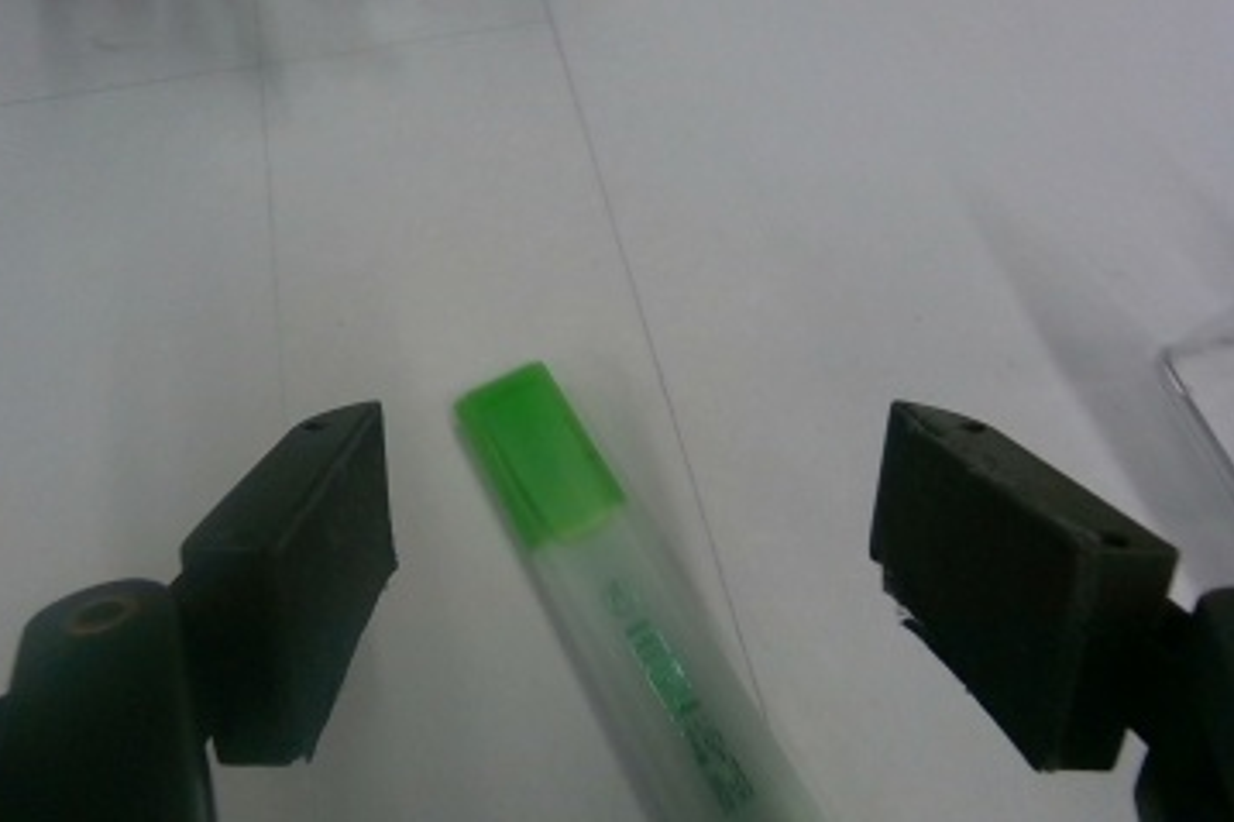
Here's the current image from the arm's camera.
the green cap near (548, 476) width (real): 2.1 centimeters
